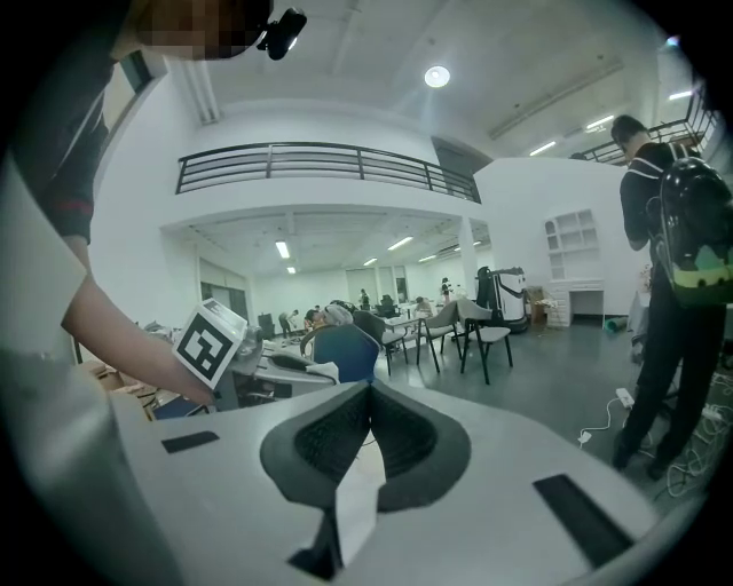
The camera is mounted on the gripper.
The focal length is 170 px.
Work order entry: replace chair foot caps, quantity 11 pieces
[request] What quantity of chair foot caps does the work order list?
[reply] 11 pieces
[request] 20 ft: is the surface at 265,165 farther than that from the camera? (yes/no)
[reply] No
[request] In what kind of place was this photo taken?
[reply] A large indoor workspace with white walls
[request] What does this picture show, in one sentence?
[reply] A fisheye view over a pair of dark gripper fingers shows a large white indoor space with chairs, work tables and several people.
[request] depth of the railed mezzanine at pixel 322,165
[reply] 9.6 ft, roughly.
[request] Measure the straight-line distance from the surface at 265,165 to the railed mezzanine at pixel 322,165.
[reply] About 3.7 ft, straight-line.
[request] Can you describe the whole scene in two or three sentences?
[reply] Dark, textured gripper fingers sit at the bottom of a round fisheye view, with a person's arm and a black-and-white square marker on the left. Beyond them is a bright hall with chairs, cluttered tables and people in the background, below a balcony with a dark railing. On the right, someone in dark clothes stands with a backpack on, near white cables on the floor.
